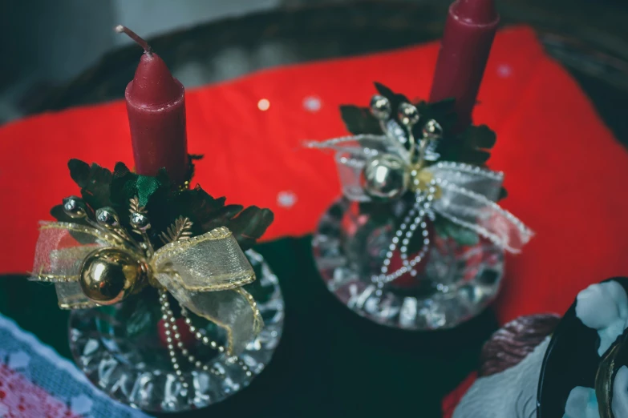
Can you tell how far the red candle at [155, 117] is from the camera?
0.358m.

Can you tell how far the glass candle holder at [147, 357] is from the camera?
0.433m.

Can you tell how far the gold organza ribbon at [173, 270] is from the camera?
0.382m.

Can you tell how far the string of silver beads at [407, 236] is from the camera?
0.445m.

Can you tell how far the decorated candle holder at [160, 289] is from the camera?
0.394m.

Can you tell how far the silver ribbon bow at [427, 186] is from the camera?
0.429m.

